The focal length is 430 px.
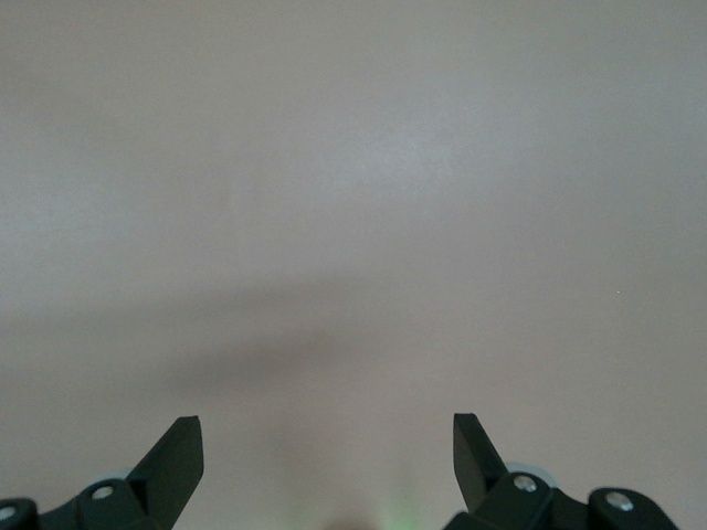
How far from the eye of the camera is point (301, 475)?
704mm

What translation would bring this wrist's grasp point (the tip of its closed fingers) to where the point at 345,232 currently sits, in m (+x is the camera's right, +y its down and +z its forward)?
(-0.006, -0.112, 0.484)

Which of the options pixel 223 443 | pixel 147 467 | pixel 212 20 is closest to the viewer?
pixel 147 467

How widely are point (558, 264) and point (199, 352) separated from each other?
0.577 m

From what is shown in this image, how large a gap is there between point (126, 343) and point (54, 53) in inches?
17.27

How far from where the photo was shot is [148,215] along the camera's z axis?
64.2cm

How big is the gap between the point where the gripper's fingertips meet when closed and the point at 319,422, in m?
0.563

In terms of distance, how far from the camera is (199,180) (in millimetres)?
635

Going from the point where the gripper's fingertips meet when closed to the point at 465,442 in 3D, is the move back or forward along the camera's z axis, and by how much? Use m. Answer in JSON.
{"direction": "back", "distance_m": 0.033}

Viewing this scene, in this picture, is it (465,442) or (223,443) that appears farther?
(223,443)

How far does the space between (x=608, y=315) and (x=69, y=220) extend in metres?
0.845

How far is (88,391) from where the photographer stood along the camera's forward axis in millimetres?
680

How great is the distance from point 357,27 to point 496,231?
1.182ft

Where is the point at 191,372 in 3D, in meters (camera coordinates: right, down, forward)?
(-0.262, 0.168, 0.677)

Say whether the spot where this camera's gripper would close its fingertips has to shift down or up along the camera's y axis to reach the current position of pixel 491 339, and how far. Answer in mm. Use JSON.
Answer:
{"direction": "down", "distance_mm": 55}

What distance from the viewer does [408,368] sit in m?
0.679

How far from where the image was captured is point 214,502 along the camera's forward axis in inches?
27.91

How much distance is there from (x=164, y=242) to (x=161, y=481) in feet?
1.929

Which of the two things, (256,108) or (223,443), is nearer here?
(256,108)

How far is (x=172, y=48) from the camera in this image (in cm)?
60.9

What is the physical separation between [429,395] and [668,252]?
1.422 feet

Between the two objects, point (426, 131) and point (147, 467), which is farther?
point (426, 131)

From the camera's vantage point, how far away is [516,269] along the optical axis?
2.157ft

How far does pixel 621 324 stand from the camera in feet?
2.200

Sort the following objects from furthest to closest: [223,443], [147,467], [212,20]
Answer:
[223,443], [212,20], [147,467]

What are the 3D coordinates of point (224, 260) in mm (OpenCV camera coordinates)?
(-201, -10, 652)

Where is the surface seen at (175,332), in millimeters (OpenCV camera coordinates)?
(-284, 104, 668)
